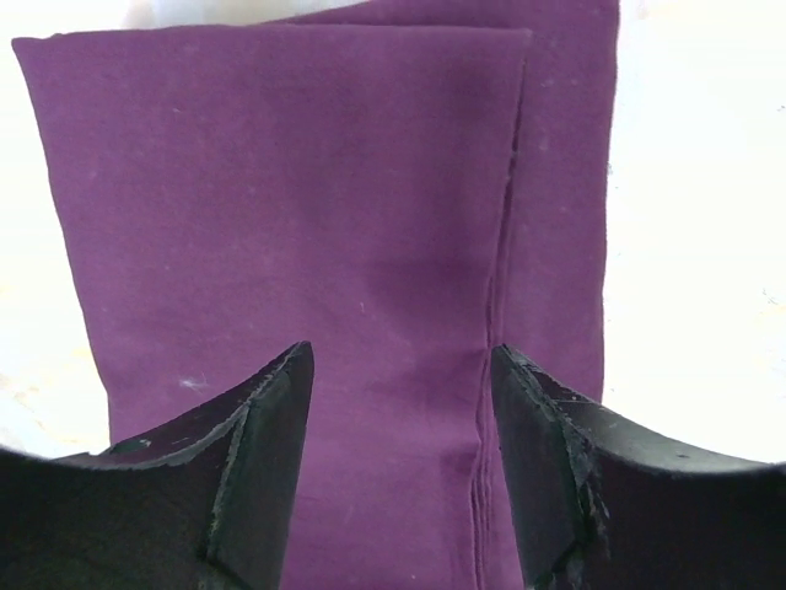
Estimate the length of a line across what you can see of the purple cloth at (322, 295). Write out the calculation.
Physical size ≈ 19.9 cm
Opposite edges: (79, 295), (599, 295)
Size in pixels = 599 − 79 = 520 px
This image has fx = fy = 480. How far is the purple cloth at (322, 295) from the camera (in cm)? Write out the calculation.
Depth = focal length × physical size ÷ size in pixels = 480 × 19.9 ÷ 520 = 18.4 cm
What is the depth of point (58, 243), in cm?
24.1
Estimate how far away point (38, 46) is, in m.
0.155
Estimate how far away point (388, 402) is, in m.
0.197
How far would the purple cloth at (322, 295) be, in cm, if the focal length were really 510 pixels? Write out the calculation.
Depth = focal length × physical size ÷ size in pixels = 510 × 19.9 ÷ 520 = 19.5 cm
